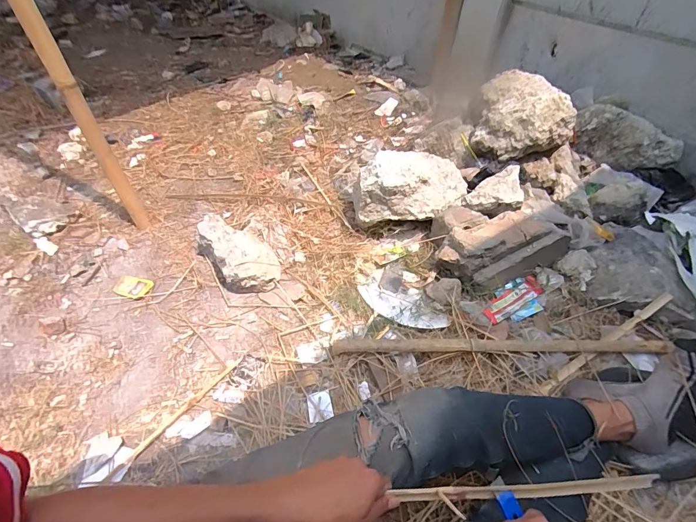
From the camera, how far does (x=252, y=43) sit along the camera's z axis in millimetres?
2263

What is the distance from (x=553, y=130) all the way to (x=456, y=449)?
108.1 cm

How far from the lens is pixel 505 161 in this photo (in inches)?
49.76

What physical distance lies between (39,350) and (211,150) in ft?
3.001

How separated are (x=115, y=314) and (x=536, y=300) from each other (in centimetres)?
116.1

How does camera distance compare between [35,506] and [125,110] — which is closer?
[35,506]

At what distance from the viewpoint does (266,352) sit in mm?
952

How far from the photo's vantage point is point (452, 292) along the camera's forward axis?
100.2 cm

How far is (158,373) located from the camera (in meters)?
0.906

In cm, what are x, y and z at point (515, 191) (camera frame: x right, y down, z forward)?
(51.0, -20.9, 111.3)

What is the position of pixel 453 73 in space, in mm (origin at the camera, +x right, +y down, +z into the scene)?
(510, -907, 1790)

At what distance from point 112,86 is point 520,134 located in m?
1.875

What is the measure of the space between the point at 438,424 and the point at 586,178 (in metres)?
1.220

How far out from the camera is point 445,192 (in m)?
1.165

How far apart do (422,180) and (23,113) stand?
167.4 cm

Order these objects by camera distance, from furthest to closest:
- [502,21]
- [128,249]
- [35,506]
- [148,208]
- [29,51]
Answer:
[29,51] → [502,21] → [148,208] → [128,249] → [35,506]

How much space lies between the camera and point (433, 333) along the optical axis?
3.169 ft

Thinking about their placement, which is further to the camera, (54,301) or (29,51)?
(29,51)

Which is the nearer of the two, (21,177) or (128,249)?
(128,249)

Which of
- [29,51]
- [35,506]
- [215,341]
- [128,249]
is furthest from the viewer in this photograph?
[29,51]

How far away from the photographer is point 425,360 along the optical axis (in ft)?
3.018

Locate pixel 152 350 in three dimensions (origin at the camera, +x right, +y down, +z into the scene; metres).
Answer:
(-0.509, 0.236, 0.945)

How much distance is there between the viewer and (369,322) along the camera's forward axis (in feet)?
3.235
